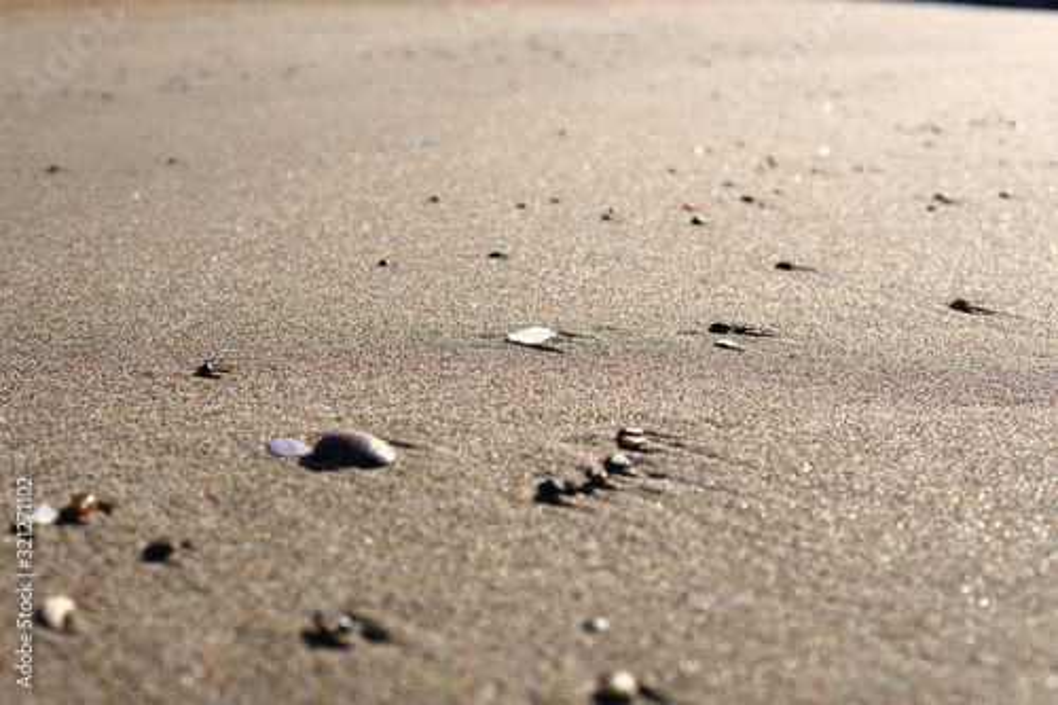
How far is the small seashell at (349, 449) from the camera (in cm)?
54.8
